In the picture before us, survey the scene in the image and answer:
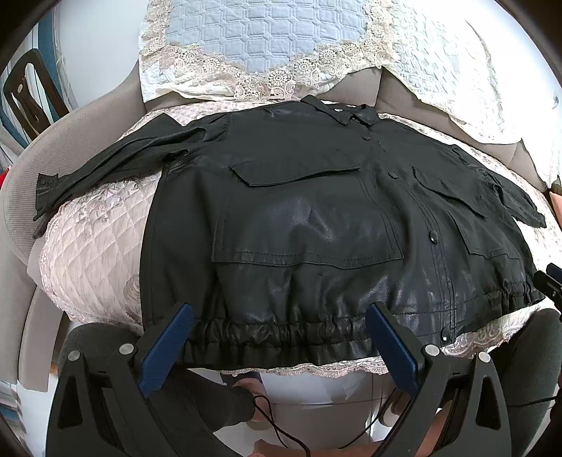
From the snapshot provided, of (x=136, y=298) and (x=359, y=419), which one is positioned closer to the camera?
(x=136, y=298)

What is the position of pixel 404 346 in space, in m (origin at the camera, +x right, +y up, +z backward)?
(0.050, -0.042, -0.068)

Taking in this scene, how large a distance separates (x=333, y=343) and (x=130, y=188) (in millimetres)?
298

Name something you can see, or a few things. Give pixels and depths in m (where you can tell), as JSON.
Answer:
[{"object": "pink quilted sofa seat", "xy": [95, 246], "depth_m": 0.185}, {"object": "grey armrest", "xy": [21, 197]}, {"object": "cable", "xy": [272, 423]}, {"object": "black leather-look jacket", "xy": [309, 218], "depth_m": 0.193}]

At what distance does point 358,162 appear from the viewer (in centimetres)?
28.6

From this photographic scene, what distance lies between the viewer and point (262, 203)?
0.645 ft

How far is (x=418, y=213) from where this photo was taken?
0.197m

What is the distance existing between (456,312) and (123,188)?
1.394 ft

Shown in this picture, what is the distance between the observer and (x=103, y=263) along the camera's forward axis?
0.579 feet

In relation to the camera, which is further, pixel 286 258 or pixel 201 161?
pixel 201 161

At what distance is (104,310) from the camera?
162 millimetres

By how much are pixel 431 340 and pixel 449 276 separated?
0.067 meters

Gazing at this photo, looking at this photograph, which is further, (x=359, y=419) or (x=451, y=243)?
(x=359, y=419)

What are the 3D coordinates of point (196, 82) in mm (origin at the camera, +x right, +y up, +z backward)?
(-210, 406, -417)

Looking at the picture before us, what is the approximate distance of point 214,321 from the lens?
5.71 inches

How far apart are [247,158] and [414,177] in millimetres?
250

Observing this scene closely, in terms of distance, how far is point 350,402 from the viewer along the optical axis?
18.37 inches

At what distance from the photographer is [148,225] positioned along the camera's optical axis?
18.9 centimetres
